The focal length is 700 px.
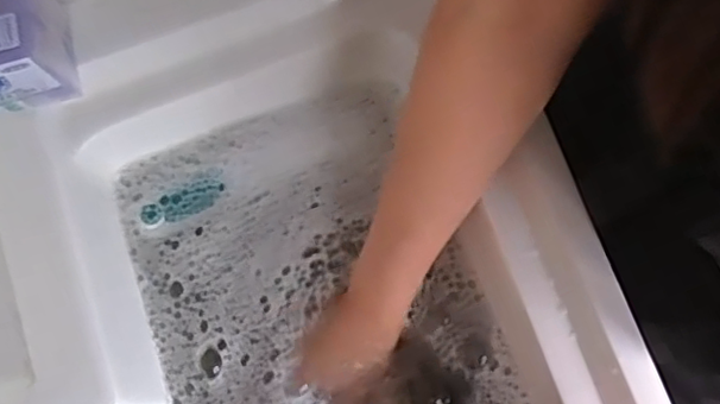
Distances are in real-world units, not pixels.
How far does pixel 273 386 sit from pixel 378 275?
0.116 meters

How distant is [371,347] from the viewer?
0.507 m

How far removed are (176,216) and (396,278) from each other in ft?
0.604

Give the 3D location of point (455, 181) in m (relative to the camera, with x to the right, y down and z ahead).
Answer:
(0.059, -0.013, 0.433)

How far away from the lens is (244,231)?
0.540 metres

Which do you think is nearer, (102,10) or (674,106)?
(674,106)

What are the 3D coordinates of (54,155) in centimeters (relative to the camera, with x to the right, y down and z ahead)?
(-22.2, -3.4, 51.5)

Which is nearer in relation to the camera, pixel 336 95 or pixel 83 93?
pixel 83 93

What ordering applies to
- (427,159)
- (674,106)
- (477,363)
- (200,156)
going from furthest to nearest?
(200,156) → (477,363) → (427,159) → (674,106)

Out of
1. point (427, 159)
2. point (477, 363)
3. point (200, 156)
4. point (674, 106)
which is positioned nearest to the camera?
point (674, 106)

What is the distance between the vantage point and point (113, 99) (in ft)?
1.683

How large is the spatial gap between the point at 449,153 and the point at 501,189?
0.232ft

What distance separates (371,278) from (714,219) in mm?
225

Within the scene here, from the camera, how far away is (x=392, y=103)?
1.817 feet

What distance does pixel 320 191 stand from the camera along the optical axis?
54.4 centimetres

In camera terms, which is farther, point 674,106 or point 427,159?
point 427,159

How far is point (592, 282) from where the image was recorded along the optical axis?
1.500ft

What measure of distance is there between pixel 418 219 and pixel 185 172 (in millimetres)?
202

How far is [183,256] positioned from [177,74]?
5.33 inches

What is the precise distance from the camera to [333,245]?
0.534 m

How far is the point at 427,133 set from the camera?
1.352 ft

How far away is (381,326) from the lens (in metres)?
0.501

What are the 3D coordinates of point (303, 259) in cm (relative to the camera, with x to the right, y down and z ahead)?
(-4.3, 4.4, 53.2)
